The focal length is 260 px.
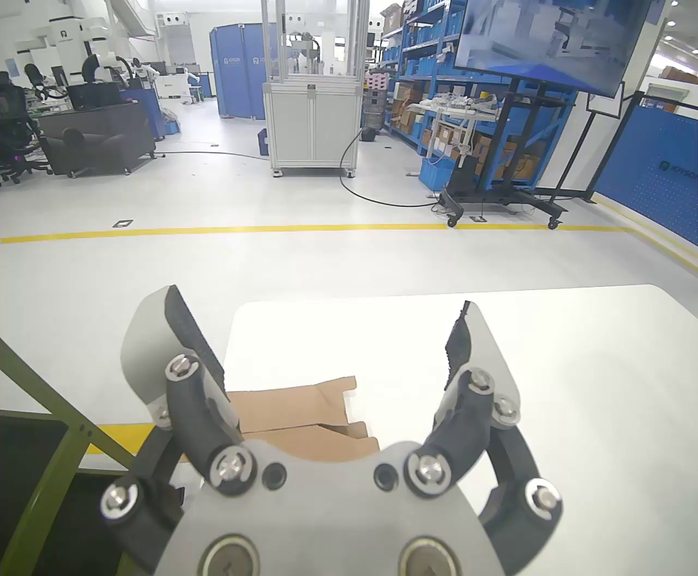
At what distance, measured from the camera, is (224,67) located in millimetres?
4485

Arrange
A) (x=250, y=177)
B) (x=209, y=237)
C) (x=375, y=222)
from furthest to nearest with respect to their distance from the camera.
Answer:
(x=250, y=177) > (x=375, y=222) > (x=209, y=237)

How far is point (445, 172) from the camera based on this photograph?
2670mm

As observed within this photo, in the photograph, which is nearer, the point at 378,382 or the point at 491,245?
the point at 378,382

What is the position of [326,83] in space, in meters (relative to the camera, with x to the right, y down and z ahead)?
(-0.067, -2.046, 2.475)

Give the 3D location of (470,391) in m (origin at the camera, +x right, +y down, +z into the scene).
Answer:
(0.042, 0.030, 0.079)

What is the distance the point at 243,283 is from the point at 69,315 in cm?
80.2

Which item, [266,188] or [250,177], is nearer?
[266,188]

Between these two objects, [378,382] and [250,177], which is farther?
[250,177]

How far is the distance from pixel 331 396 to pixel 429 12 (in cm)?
534.7

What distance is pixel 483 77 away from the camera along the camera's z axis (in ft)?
8.304

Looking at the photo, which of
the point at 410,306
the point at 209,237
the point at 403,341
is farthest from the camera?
the point at 209,237

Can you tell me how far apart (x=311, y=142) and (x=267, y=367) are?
298.3 centimetres

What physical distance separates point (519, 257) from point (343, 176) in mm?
2062

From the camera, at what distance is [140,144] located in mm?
2680

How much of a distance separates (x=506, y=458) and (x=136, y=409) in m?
1.074

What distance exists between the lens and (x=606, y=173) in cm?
262.3

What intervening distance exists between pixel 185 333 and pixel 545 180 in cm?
374.0

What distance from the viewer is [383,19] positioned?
5071 millimetres

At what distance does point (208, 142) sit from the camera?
3.746m

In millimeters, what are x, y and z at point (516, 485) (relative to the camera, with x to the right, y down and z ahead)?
(49, 52, 66)

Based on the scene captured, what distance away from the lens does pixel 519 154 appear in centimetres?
220.3

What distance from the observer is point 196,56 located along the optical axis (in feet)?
14.923
